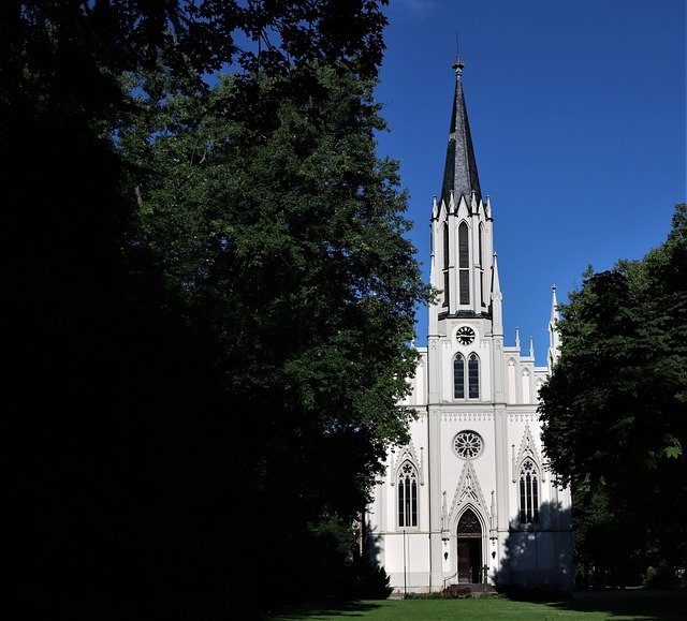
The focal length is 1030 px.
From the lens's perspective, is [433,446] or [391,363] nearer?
[391,363]

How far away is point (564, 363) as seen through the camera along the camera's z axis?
116 feet

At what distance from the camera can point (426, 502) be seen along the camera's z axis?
196ft

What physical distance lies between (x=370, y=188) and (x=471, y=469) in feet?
114

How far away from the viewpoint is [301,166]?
2559cm

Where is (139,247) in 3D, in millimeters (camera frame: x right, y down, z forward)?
(-4210, -1304, 21234)

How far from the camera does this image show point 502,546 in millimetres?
58844

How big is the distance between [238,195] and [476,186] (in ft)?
138

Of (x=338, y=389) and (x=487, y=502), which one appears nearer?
(x=338, y=389)

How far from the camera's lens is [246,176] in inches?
1011

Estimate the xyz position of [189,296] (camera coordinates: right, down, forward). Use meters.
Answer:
(-3.06, -0.28, 20.52)

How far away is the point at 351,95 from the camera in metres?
27.9

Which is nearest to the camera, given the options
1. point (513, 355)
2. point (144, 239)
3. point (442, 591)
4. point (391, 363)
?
point (144, 239)

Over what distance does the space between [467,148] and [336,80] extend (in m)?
40.1

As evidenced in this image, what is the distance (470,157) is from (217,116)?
55904 mm

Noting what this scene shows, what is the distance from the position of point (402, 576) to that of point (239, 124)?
38.8 metres

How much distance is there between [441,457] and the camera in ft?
196

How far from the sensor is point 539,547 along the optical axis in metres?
59.0

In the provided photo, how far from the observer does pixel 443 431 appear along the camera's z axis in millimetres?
60125

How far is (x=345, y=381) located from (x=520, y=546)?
123ft

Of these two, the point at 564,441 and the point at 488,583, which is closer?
the point at 564,441

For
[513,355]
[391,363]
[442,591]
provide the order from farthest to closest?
[513,355] > [442,591] > [391,363]

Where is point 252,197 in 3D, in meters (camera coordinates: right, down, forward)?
(-2.24, -2.78, 25.47)
